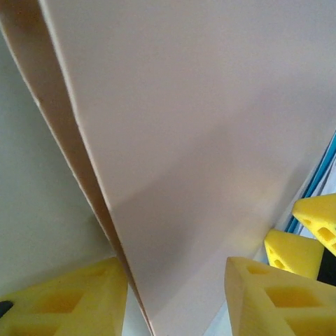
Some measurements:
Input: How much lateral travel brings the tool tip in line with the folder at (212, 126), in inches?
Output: right by 0.6 in
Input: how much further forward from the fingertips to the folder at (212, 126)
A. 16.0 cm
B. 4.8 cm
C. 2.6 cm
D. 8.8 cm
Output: B
